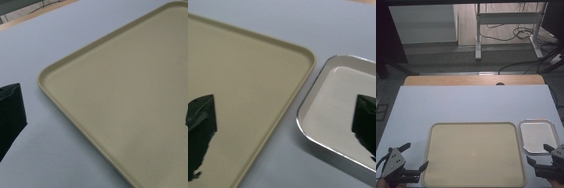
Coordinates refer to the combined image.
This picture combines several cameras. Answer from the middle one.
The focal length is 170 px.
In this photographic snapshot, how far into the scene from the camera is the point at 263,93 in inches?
9.26

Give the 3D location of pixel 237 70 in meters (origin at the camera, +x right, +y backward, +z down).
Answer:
(-0.070, -0.264, -0.038)

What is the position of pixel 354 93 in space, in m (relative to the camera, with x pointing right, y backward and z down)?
(0.097, -0.236, -0.001)

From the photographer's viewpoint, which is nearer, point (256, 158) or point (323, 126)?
point (256, 158)

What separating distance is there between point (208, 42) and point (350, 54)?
0.834ft

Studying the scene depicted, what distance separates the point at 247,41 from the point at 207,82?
11.1cm

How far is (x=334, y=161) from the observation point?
181 millimetres

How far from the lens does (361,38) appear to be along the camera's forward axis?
1.046ft

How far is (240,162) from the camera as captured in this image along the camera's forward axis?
177 millimetres

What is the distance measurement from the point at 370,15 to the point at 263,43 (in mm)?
243

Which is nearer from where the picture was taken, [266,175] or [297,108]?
[266,175]

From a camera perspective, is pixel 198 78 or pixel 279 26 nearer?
pixel 198 78

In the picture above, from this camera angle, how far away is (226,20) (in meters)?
0.37

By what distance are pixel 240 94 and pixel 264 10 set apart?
0.834 feet

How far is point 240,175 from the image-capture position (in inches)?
6.62

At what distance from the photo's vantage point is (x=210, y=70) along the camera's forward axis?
26.5 centimetres

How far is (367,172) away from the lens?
0.17m
